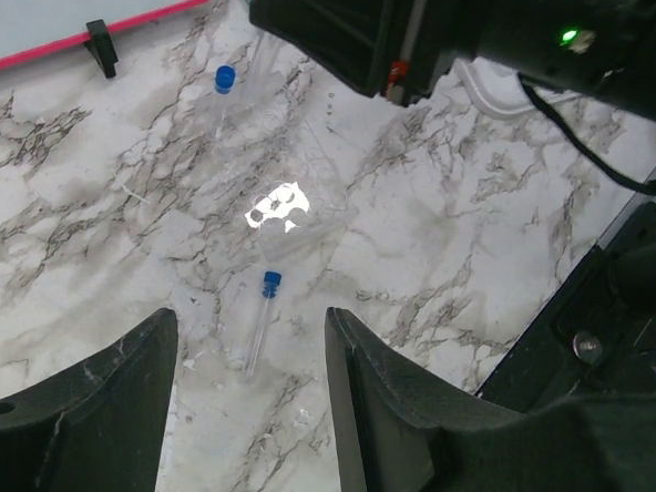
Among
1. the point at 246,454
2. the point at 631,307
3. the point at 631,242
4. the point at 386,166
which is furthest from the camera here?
the point at 631,242

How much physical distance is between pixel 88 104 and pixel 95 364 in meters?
0.33

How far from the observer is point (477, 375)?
415 millimetres

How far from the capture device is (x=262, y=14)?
235 millimetres

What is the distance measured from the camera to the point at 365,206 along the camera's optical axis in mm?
422

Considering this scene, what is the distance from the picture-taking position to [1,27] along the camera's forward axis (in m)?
0.31

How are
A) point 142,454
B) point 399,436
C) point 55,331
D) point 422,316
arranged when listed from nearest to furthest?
point 399,436 → point 142,454 → point 55,331 → point 422,316

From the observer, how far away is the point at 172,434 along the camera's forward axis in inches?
12.57

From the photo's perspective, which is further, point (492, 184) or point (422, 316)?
point (492, 184)

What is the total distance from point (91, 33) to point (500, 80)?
0.38 metres

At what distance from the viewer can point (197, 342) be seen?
34.2 cm

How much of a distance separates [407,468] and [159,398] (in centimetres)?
7.7

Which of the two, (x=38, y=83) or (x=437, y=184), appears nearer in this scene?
(x=38, y=83)

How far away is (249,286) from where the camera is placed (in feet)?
1.21

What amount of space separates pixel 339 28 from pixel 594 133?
1.410 ft

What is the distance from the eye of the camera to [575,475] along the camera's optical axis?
37mm

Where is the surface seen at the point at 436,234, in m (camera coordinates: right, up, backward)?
(0.094, 0.010, -0.439)

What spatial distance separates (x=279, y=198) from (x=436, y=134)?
0.17 metres

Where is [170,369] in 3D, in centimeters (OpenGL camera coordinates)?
(-4.6, -3.6, -13.4)

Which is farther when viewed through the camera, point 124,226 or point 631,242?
point 631,242

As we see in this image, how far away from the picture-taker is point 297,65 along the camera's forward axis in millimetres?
438

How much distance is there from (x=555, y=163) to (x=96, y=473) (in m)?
0.53

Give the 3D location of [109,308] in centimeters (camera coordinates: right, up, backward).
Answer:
(-15.6, -4.5, -32.7)
